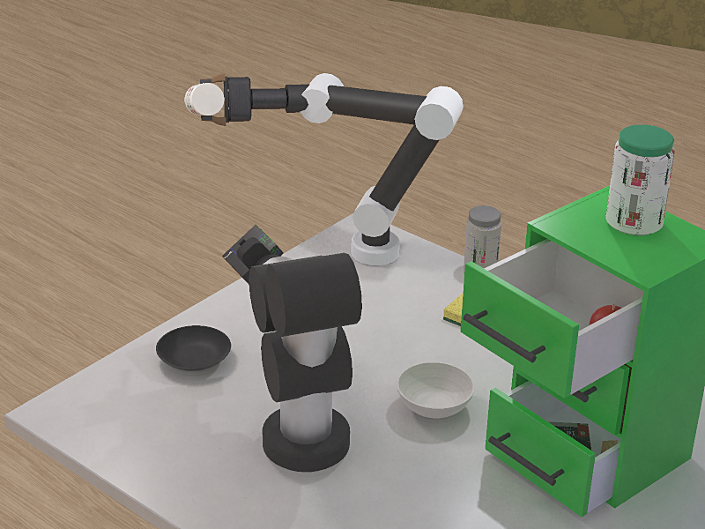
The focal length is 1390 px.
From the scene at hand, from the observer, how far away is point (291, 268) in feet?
6.62

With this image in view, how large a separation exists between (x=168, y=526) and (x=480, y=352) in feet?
2.22

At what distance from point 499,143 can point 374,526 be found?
2.99 metres

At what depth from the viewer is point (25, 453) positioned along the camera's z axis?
3445 mm

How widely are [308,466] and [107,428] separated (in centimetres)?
34.8

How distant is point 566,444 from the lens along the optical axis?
2.07 metres

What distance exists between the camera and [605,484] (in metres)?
2.11

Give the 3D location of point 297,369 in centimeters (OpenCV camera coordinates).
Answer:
(-8.3, 15.9, 210.3)

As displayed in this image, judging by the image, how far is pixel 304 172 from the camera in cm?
471.5

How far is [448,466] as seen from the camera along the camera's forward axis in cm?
221.2

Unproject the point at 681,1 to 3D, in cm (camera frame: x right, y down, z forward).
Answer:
(132.2, -105.6, 558.6)

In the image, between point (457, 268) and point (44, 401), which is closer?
point (44, 401)

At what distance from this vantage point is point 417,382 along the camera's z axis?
236.9 cm

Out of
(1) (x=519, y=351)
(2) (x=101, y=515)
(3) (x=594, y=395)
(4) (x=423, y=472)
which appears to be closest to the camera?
(1) (x=519, y=351)

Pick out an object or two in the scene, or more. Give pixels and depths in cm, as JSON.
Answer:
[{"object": "jar", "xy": [483, 236], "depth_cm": 261.3}]

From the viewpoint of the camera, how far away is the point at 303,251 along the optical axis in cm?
275.8

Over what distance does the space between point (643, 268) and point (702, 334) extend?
191mm

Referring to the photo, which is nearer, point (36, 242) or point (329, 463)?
point (329, 463)
